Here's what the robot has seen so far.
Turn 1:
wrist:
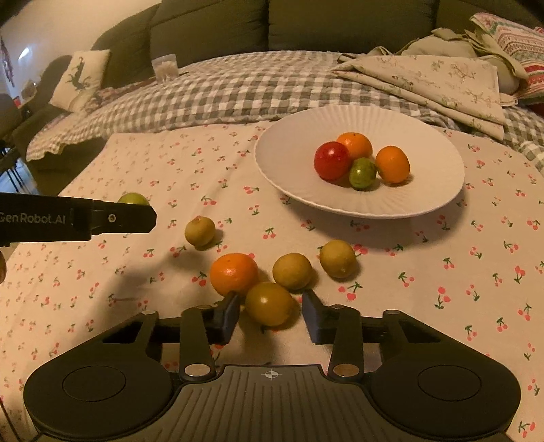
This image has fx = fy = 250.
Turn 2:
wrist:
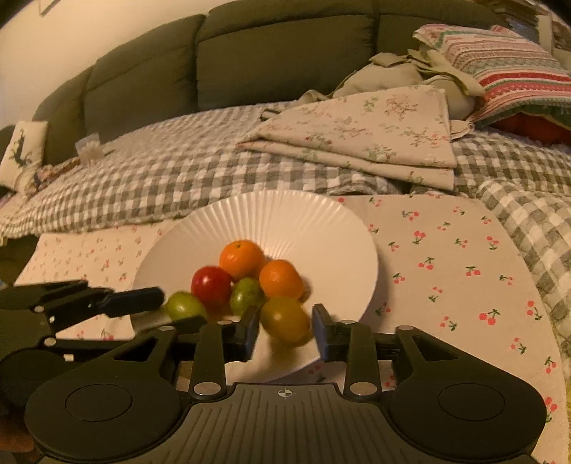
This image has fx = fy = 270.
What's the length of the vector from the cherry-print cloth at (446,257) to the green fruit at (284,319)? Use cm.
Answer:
Around 16.6 centimeters.
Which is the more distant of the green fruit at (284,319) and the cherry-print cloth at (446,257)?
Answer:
The cherry-print cloth.
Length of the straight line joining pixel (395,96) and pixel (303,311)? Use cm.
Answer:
Around 41.0 centimeters.
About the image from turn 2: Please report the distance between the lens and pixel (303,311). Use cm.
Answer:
Around 15.0 centimeters.
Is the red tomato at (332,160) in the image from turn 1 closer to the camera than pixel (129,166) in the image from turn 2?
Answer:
Yes.
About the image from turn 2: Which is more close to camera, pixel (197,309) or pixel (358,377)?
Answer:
Pixel (358,377).
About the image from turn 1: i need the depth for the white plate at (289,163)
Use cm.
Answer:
Around 25.1 centimeters.
